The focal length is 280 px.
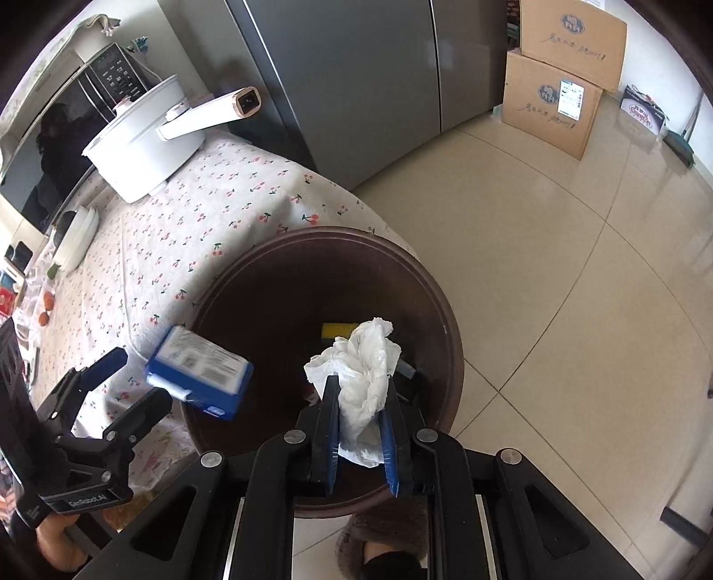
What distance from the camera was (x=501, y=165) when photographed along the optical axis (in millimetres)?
623

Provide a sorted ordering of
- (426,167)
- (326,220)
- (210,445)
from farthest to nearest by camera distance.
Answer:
(426,167) > (326,220) > (210,445)

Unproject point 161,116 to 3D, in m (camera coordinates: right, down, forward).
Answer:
(-0.330, -0.330, 0.277)

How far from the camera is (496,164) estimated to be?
2.060ft

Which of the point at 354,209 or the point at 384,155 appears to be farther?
the point at 384,155

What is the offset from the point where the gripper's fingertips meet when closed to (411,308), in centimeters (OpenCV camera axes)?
(5.0, -4.2, 13.4)

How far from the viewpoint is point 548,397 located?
15.70 inches

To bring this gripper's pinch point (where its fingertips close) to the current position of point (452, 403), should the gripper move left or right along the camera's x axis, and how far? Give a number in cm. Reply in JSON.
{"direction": "right", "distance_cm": 6.3}

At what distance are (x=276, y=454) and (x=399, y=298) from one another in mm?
228

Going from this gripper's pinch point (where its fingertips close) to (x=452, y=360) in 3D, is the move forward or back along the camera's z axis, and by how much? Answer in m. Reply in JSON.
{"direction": "forward", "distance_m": 0.058}

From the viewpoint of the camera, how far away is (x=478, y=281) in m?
0.510

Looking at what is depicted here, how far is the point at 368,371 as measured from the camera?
121 millimetres

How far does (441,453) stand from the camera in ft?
0.220

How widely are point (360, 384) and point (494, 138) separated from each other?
932mm

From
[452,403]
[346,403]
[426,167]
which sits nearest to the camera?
[346,403]

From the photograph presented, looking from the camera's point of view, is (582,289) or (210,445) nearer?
(210,445)

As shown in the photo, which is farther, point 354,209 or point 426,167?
point 426,167

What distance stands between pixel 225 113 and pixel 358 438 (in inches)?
14.25

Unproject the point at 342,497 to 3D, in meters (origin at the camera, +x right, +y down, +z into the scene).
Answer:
(-0.013, 0.139, 0.174)

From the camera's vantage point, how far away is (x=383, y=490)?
0.160 metres

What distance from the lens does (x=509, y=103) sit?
626mm

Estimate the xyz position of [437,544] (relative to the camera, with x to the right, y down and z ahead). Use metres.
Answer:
(0.017, 0.049, 0.041)

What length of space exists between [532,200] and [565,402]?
0.492m

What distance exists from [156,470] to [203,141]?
63.1 cm

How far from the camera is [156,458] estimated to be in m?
0.311

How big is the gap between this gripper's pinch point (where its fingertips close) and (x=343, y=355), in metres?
0.019

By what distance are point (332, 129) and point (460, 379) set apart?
50.2 centimetres
